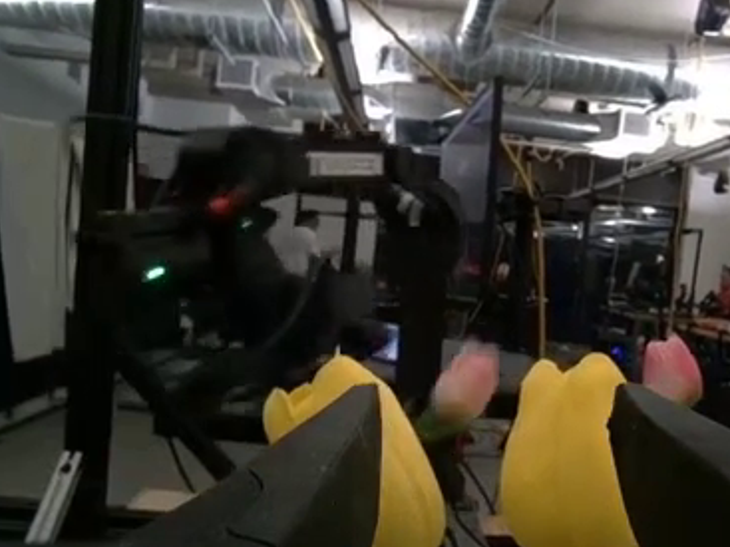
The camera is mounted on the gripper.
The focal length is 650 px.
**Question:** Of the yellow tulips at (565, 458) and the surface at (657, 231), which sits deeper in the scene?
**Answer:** It's the surface at (657, 231).

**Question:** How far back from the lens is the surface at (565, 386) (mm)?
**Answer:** Around 137 mm.

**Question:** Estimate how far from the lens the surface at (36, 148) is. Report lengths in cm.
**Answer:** Around 374.0 cm.

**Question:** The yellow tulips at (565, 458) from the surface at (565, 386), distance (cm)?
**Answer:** ~1.6 cm

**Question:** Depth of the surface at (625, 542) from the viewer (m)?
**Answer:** I'd estimate 0.127 m.

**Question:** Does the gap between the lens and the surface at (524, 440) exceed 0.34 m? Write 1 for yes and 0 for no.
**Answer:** 0

